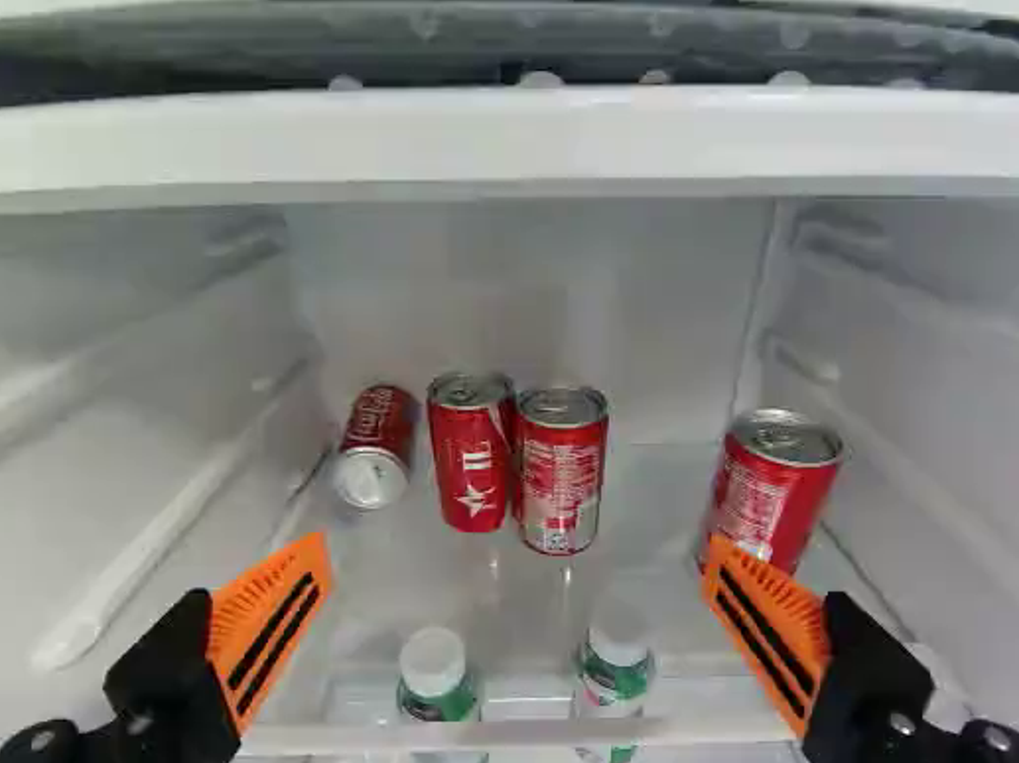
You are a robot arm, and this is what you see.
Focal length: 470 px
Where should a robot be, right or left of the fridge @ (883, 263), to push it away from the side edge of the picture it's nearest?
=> right
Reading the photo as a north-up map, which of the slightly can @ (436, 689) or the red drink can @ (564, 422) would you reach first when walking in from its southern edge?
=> the slightly can
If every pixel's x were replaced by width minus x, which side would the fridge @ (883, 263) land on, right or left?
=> left
